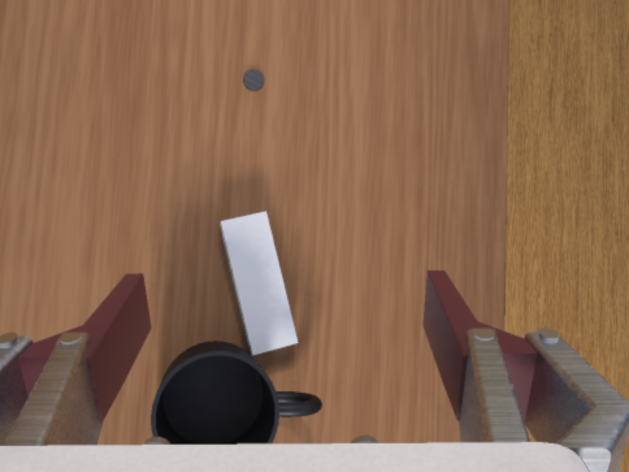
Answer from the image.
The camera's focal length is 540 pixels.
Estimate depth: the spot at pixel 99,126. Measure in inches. Approximately 17 in.
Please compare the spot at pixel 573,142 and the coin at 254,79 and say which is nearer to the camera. The coin at 254,79.
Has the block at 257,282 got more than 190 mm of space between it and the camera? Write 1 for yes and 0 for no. 1
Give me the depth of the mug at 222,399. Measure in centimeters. Approximately 43 cm.
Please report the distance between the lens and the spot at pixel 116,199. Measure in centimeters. Approximately 43 cm.
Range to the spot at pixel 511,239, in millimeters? Approximately 1389 mm.
